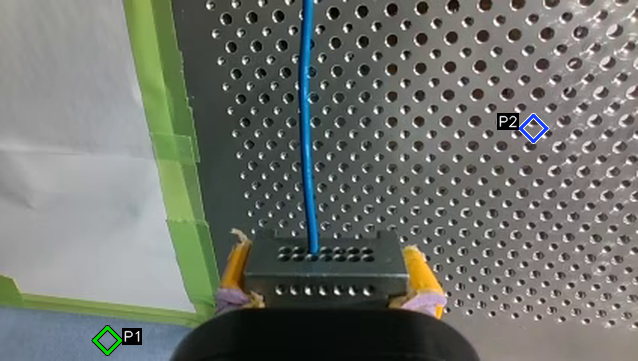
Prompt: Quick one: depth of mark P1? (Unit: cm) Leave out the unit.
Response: 58.7

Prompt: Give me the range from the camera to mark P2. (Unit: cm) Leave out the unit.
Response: 31.7

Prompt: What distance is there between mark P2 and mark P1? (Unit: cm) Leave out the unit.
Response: 55.4

